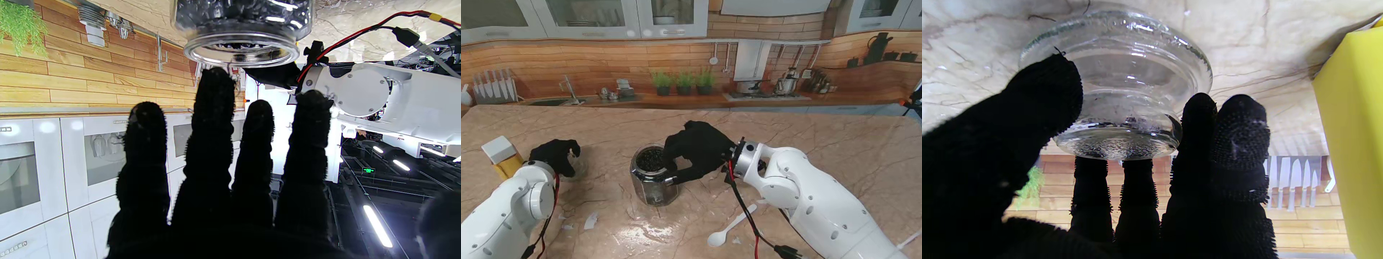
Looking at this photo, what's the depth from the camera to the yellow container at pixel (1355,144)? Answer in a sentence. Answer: The camera is 9.4 cm from the yellow container at pixel (1355,144).
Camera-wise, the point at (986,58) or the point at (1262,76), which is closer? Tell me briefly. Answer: Closer: the point at (986,58)
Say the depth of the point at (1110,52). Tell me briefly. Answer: 9.0 cm.
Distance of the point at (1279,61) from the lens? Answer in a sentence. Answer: I'd say 11.2 cm.
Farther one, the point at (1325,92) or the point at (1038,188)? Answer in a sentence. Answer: The point at (1038,188) sits farther back.
